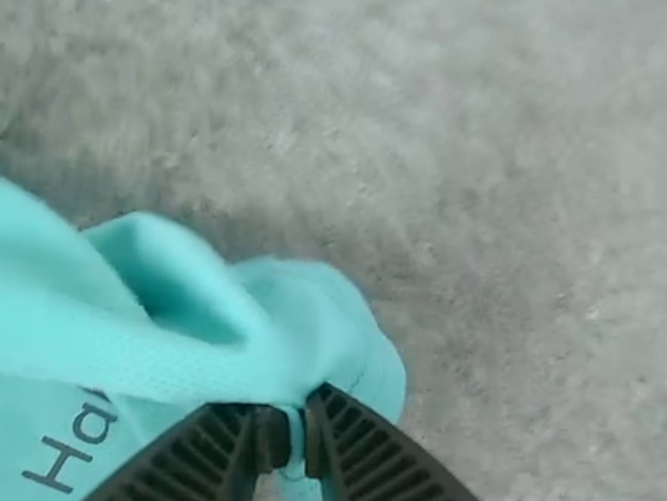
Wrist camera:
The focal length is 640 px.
The distance from the camera to the spot at x=240, y=89 is 26.1 centimeters.
The estimated depth of the spot at x=390, y=209 from the camera is 28.2 centimeters.
The camera sees the spot at x=532, y=487 at a depth of 30.6 centimeters.
The camera is separated from the spot at x=444, y=357 by 29.1 centimeters.
The distance from the camera to the spot at x=410, y=286 comes out to 28.5 centimeters.
Judging by eye, the spot at x=423, y=274 is 28.8 centimeters from the camera.
The camera is separated from the spot at x=282, y=129 by 26.7 centimeters.
